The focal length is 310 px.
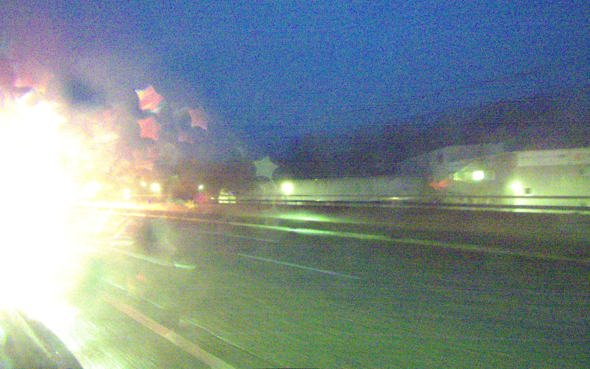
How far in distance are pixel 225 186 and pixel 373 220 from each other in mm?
46861

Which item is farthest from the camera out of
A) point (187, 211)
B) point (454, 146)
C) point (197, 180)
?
point (197, 180)

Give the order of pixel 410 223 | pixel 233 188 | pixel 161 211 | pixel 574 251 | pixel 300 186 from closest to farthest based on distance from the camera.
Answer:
pixel 574 251 → pixel 410 223 → pixel 161 211 → pixel 233 188 → pixel 300 186

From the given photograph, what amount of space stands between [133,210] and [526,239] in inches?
731

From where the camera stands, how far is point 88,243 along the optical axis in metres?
8.94

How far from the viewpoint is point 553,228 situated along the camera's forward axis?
19.9ft

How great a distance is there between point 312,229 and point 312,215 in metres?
0.45

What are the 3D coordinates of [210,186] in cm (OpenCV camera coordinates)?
(-1498, 51, 5744)

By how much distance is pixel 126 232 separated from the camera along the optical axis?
1095 centimetres

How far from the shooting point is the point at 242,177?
2237 inches

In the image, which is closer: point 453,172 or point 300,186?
point 453,172

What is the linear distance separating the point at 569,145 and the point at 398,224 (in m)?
37.9

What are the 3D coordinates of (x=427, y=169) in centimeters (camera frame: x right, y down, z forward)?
(1913, -184, 4290)

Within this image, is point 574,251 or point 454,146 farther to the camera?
point 454,146

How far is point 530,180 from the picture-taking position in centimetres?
3439

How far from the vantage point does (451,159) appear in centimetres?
5843

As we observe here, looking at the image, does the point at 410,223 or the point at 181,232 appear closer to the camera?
the point at 410,223

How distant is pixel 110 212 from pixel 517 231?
2156 centimetres

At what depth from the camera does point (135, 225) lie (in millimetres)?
13366

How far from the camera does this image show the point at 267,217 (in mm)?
11187

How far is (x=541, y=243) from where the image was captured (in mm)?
6114

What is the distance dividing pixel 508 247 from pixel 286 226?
6161 mm

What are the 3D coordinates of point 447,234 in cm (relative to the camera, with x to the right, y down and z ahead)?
(376, 117, 732)
